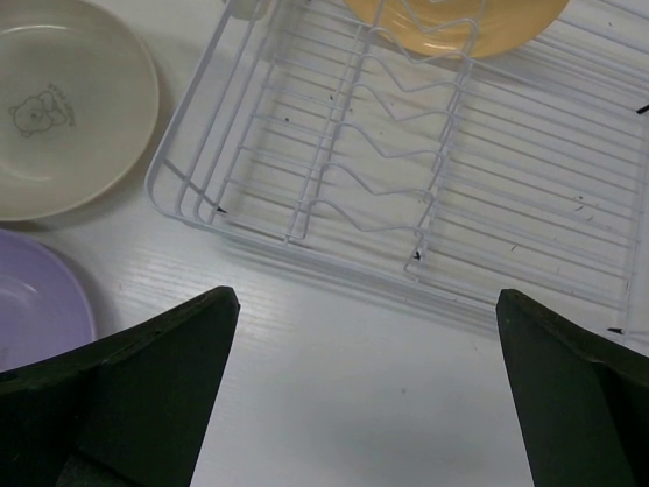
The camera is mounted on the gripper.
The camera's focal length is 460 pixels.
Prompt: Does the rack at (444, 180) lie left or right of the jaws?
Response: right

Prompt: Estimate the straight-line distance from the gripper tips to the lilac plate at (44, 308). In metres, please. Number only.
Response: 0.314

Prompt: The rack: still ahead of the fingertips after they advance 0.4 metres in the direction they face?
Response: No

